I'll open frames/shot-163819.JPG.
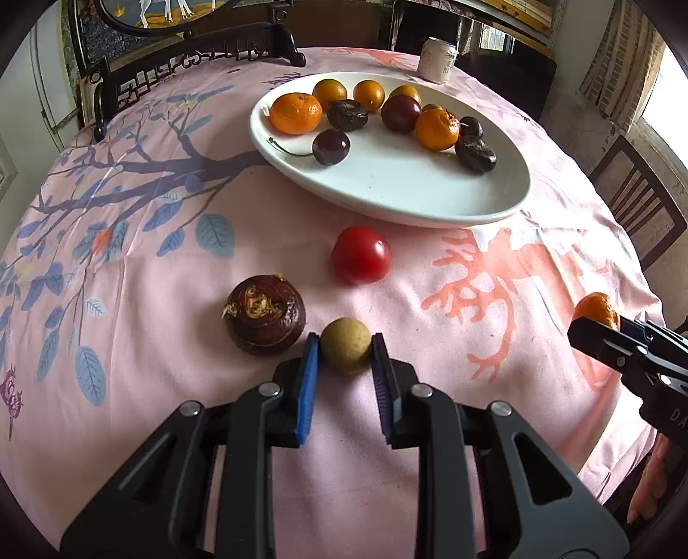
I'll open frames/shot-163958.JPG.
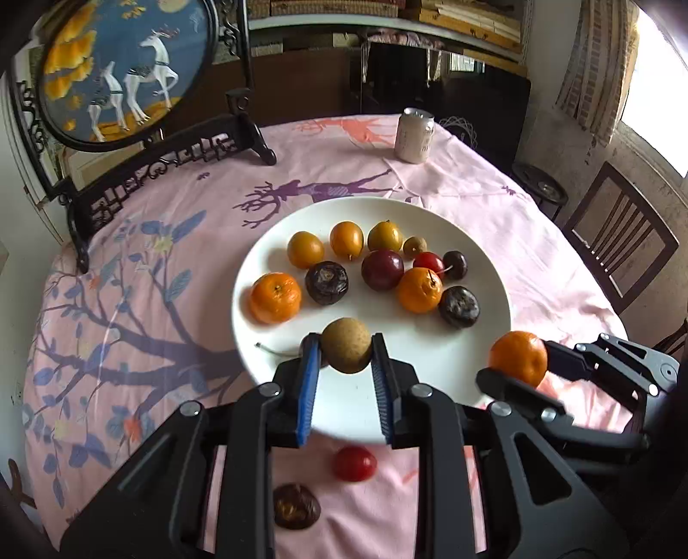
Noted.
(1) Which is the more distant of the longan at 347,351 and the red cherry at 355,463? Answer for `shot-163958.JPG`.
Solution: red cherry
